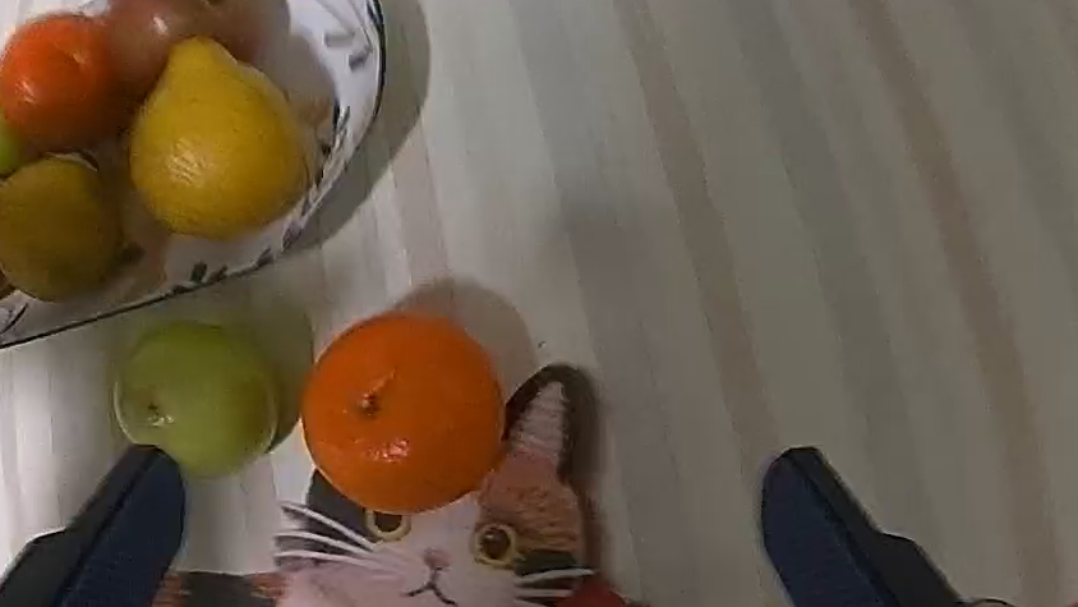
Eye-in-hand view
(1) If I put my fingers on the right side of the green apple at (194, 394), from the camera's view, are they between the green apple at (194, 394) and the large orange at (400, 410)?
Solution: Yes.
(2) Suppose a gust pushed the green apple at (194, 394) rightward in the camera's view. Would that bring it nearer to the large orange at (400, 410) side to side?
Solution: Yes.
